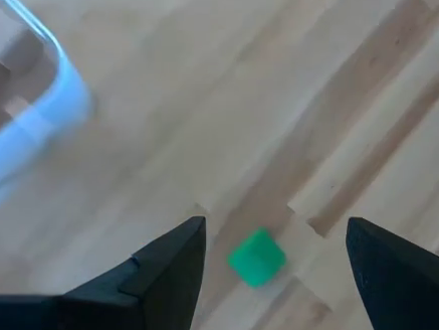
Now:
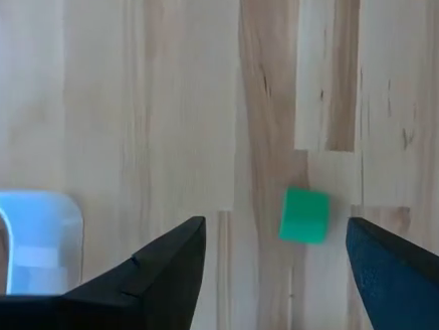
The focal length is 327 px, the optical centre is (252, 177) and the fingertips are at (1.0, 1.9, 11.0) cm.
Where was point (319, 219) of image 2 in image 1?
[270, 267]
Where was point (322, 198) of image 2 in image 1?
[281, 254]
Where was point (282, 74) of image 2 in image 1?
[322, 146]
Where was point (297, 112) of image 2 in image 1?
[310, 181]
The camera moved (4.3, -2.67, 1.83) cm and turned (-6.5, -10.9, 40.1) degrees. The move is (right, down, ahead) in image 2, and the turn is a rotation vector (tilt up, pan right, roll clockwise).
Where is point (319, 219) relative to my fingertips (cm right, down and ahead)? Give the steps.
Same point in image 1: (270, 267)
Lens distortion: small
Corrected for the turn = (270, 267) rotated by (6.5, 10.9, -40.1) degrees = (371, 179)
Shift in x = 371 - 319 = 52 px
Pixels from centre = 371 - 252 = 119 px
Depth = (focal length * move right - pixels from centre * move ahead) / shift = (327 * 4.3 - 119 * 1.83) / 52 = (1406.1 - 217.77) / 52 = 1188.33 / 52 = 22.9 cm
Right of the camera = (x - centre x) * depth / focal length = (319 - 252) * 22.9 / 327 = 4.7 cm
Down from the camera = (y - centre y) * depth / focal length = (219 - 177) * 22.9 / 327 = 2.9 cm
Offset = (right, down, depth) - fingertips = (4.7, 2.9, 22.9) - (1.0, 1.9, 11.0) = (3.7, 1.0, 11.9) cm
Between the fingers? no
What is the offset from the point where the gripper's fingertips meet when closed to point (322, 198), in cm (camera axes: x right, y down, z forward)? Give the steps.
Same point in image 1: (281, 254)
Lens distortion: small
Corrected for the turn = (281, 254) rotated by (6.5, 10.9, -40.1) degrees = (372, 162)
Shift in x = 372 - 322 = 50 px
Pixels from centre = 372 - 252 = 120 px
Depth = (focal length * move right - pixels from centre * move ahead) / shift = (327 * 4.3 - 120 * 1.83) / 50 = (1406.1 - 219.6) / 50 = 1186.5 / 50 = 23.7 cm
Right of the camera = (x - centre x) * depth / focal length = (322 - 252) * 23.7 / 327 = 5.1 cm
Down from the camera = (y - centre y) * depth / focal length = (198 - 177) * 23.7 / 327 = 1.5 cm
Offset = (right, down, depth) - fingertips = (5.1, 1.5, 23.7) - (1.0, 1.9, 11.0) = (4.1, -0.4, 12.7) cm
Between the fingers? no
